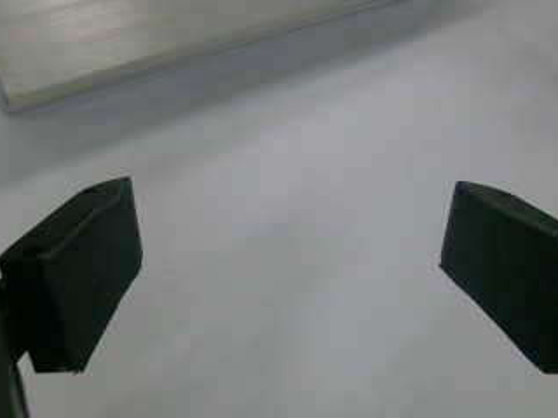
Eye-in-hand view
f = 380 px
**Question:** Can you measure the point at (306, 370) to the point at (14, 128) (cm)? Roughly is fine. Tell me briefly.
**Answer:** ~20 centimeters

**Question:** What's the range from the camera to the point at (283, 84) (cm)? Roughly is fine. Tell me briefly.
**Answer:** 26 centimeters, roughly.

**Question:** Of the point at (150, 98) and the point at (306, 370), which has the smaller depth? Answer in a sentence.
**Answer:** The point at (306, 370) sits closer.

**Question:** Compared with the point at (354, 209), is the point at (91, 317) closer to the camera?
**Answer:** yes

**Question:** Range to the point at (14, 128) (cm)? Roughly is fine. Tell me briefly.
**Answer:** Depth: 20 centimeters.

